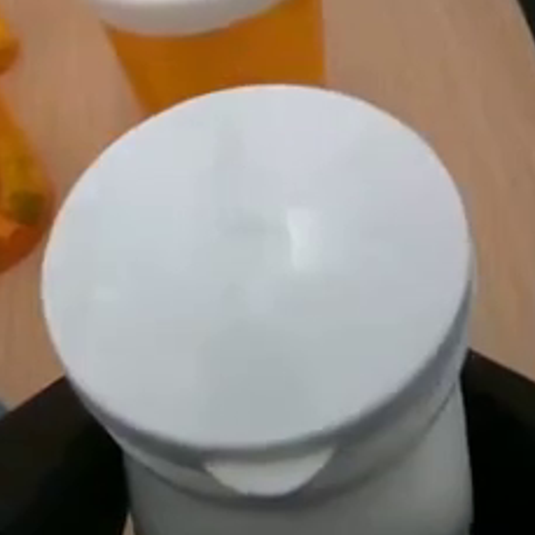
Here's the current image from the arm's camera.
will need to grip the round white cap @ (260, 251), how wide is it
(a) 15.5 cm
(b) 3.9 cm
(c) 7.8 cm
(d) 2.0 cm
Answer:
b
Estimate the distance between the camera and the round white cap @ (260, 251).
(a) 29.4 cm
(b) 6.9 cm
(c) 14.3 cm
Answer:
b
